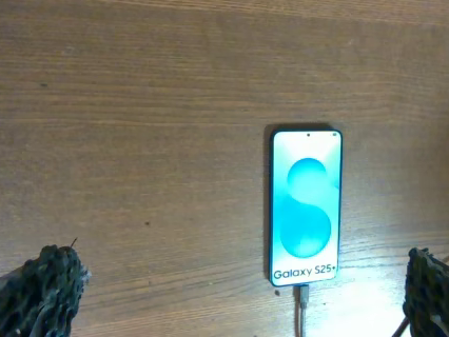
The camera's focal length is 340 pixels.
The estimated length of the phone is 0.157 metres.
The phone lies at roughly 0.337 metres from the camera.
